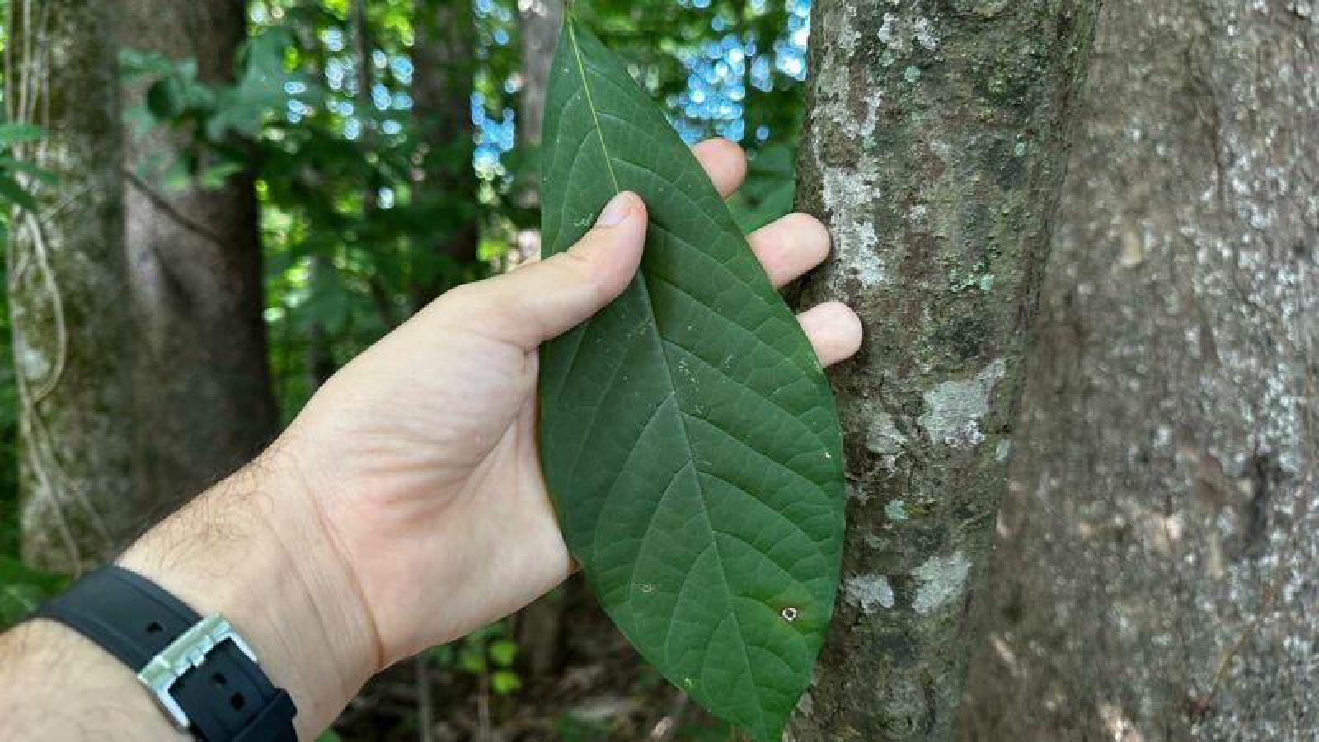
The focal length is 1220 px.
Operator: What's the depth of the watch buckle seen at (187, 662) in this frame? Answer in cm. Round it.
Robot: It's roughly 29 cm from the lens.
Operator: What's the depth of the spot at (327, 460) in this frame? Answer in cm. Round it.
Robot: It's roughly 34 cm from the lens.
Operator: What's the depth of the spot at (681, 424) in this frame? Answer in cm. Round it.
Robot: It's roughly 29 cm from the lens.
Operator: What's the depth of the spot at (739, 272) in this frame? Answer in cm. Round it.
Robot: It's roughly 29 cm from the lens.
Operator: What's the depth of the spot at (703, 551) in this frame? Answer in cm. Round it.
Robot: It's roughly 28 cm from the lens.
